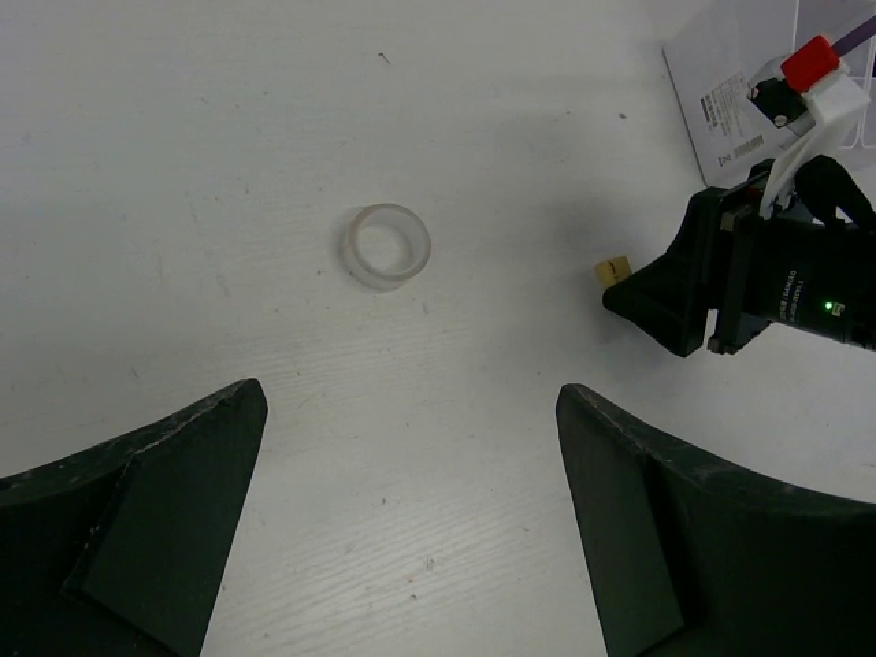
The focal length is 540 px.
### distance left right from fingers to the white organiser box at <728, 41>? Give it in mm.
241 mm right or so.

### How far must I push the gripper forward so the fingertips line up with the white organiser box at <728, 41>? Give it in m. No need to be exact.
The white organiser box at <728, 41> is 0.36 m ahead.

